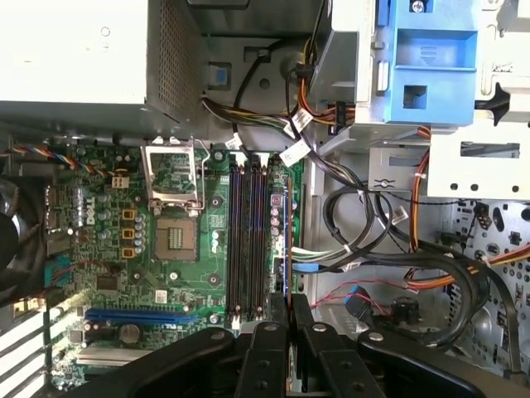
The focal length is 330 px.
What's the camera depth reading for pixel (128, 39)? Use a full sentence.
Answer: The distance from the camera to pixel (128, 39) is 16.3 centimeters.
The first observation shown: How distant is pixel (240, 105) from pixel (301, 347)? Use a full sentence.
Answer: The vector from pixel (301, 347) to pixel (240, 105) has a length of 24.8 centimeters.
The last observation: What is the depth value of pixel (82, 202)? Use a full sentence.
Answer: Pixel (82, 202) has a depth from the camera of 31.4 centimeters.
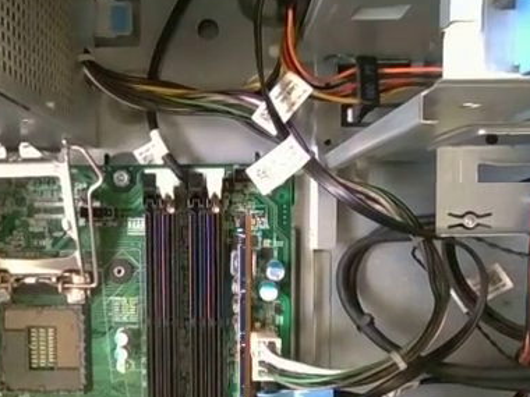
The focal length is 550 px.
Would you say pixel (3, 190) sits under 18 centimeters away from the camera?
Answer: no
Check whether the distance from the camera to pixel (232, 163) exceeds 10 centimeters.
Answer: yes
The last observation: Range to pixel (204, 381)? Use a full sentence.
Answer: From where the picture was taken, pixel (204, 381) is about 24.8 centimeters away.
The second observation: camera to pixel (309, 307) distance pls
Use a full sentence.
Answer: The range from the camera to pixel (309, 307) is 26.8 centimeters.
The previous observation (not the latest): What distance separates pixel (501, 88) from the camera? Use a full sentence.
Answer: The distance between the lens and pixel (501, 88) is 15.9 centimeters.
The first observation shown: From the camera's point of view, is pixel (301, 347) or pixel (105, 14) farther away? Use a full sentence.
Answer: In terms of distance to the camera, between pixel (105, 14) and pixel (301, 347) the larger belongs to pixel (105, 14).
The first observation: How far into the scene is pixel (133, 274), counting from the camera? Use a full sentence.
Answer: The camera sees pixel (133, 274) at a depth of 31.8 centimeters.
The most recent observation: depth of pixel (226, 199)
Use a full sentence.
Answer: From the lens, pixel (226, 199) is about 25.6 centimeters away.
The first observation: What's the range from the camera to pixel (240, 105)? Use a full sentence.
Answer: The picture puts pixel (240, 105) at a depth of 31.4 centimeters.
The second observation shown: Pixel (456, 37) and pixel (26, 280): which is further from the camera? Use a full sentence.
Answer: Comparing pixel (26, 280) and pixel (456, 37), the more distant object is pixel (26, 280).
